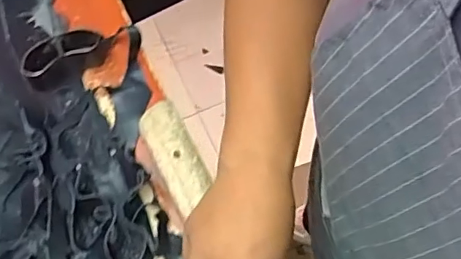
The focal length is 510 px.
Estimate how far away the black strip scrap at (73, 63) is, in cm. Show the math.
Edges: (20, 64), (137, 56)
Actual span ~ 12.2 cm
Apparent span = sqrt((137 - 20)**2 + (64 - 56)**2) = 117 px
Distance = focal length * actual span / apparent span = 510 * 12.2 / 117 = 53.2 cm
